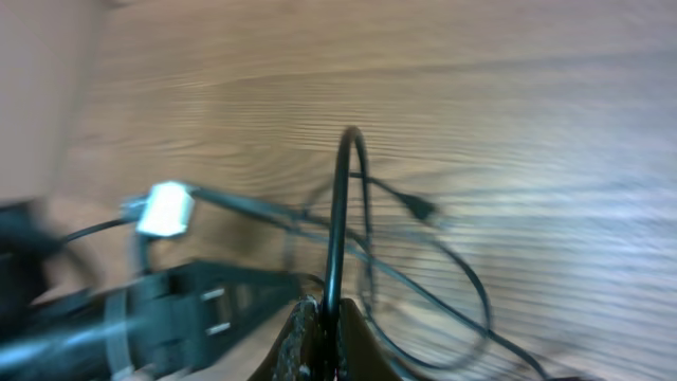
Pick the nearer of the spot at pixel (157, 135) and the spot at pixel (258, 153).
spot at pixel (258, 153)

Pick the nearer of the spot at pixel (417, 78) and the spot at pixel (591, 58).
spot at pixel (591, 58)

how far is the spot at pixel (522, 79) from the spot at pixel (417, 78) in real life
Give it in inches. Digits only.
3.4

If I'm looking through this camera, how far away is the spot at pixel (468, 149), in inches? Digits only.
11.0

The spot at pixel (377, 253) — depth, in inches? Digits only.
11.9

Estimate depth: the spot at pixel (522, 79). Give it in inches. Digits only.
10.7

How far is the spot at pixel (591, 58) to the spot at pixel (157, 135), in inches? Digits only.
20.7

